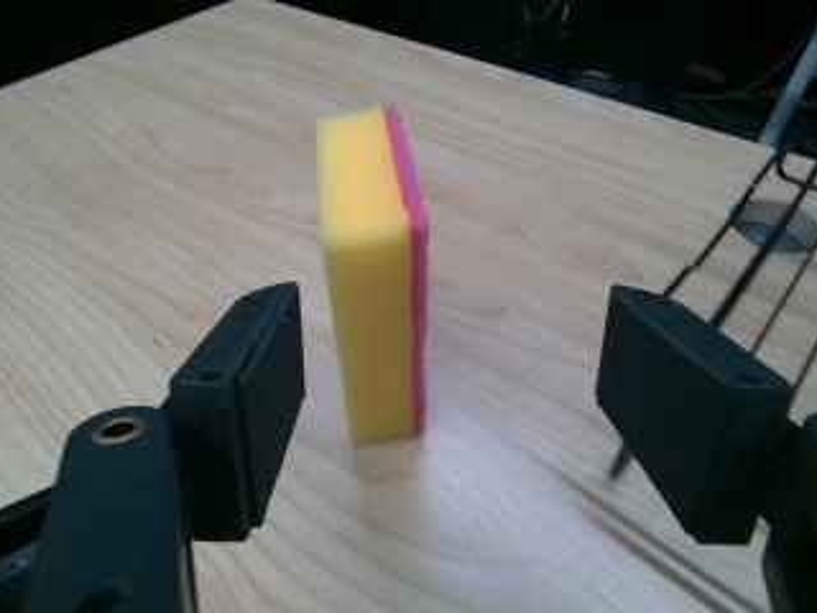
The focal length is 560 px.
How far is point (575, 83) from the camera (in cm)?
172.0
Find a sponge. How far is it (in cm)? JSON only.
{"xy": [371, 279], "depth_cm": 15.8}
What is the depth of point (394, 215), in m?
0.150
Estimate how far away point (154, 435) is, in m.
0.065
